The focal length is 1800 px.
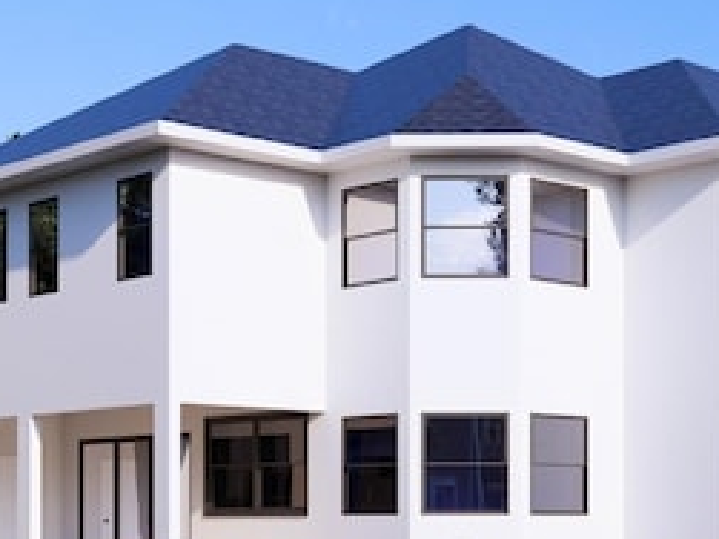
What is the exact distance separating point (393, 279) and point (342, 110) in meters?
3.60

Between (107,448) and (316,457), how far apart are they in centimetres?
558

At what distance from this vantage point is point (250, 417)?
27948mm

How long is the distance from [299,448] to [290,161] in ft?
14.1

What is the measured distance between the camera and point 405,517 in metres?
25.0

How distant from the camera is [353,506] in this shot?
2599cm

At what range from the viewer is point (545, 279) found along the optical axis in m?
25.9

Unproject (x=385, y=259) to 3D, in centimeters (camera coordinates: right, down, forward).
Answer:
(39, -15, 2664)

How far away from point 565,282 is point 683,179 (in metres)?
2.30

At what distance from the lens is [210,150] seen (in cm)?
2552

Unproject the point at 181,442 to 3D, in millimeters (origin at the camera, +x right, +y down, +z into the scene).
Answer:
(-2701, 2643, 27494)

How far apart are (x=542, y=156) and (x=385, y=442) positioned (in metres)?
4.67

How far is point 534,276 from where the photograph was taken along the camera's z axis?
2573 centimetres

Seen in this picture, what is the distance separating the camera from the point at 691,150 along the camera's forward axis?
83.4ft

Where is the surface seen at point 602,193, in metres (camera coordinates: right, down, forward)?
(3.64, -1.14, 26.72)

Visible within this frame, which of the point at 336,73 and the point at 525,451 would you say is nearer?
the point at 525,451

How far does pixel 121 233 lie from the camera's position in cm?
2651

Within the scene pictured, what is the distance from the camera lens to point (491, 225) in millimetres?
25642

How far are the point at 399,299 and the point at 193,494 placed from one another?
573 cm
